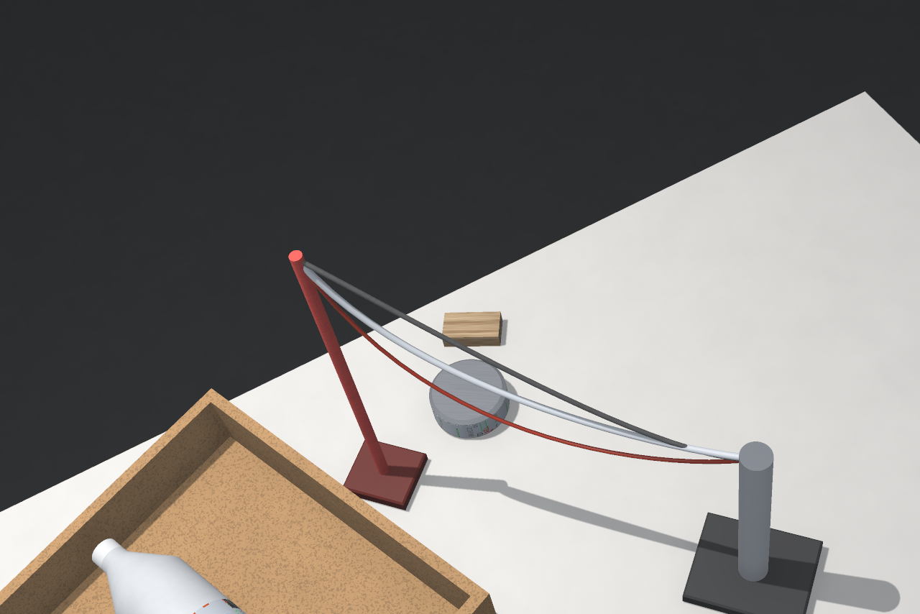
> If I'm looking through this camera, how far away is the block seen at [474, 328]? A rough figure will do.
5 feet
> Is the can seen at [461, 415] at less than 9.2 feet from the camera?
yep
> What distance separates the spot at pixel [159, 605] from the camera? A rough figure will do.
4 feet
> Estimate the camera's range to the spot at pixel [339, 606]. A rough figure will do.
4 feet
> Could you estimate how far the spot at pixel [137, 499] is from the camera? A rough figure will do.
5 feet
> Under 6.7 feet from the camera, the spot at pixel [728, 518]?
yep
